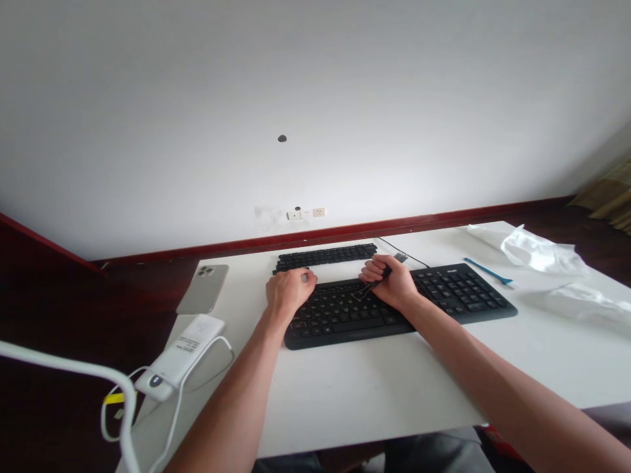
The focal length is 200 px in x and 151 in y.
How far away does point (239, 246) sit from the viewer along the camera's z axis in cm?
158.7

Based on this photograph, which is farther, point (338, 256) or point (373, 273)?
point (338, 256)

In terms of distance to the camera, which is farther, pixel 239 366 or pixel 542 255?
pixel 542 255

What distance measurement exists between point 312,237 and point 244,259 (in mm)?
1064

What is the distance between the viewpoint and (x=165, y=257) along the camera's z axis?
165.6 cm

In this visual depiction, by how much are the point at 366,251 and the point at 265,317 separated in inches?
12.69

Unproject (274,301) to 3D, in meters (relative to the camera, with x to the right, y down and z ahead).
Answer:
(-0.077, 0.162, 0.380)

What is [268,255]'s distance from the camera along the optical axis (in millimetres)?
559

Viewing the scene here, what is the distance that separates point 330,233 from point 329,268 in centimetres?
106.4

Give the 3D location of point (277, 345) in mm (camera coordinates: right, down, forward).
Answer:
(-63, 234, 328)

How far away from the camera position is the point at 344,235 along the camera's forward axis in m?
1.569

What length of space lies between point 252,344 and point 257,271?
22.7 centimetres

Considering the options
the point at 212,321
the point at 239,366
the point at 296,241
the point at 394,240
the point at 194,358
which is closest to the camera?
the point at 239,366

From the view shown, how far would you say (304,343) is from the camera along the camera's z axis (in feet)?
1.177

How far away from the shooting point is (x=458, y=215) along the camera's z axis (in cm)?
156.1

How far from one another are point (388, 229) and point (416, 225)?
0.213 metres

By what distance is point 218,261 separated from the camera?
1.812ft

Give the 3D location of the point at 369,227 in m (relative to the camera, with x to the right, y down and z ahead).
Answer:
(0.396, -0.086, 1.543)

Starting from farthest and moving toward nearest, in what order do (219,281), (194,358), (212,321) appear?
1. (219,281)
2. (212,321)
3. (194,358)

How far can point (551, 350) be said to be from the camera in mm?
335

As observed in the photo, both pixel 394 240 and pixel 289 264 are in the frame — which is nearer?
pixel 289 264

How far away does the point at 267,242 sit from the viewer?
5.329 feet

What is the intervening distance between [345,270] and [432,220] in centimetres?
136.0
